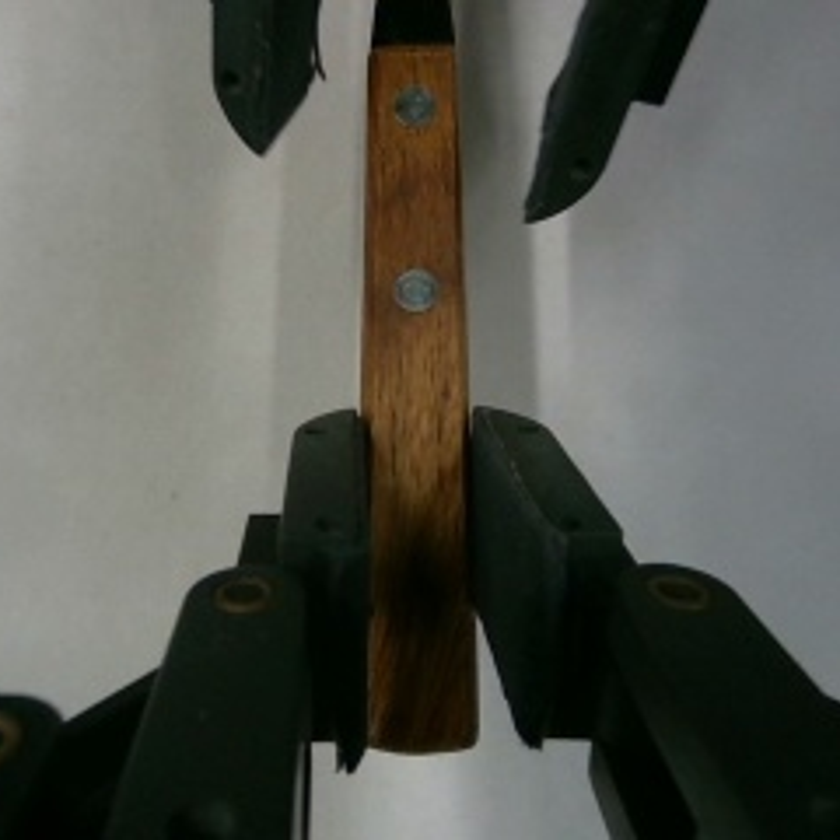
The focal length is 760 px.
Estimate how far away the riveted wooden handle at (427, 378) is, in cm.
8.7
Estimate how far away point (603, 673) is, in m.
0.07
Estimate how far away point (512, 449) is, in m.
0.08
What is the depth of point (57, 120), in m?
0.16
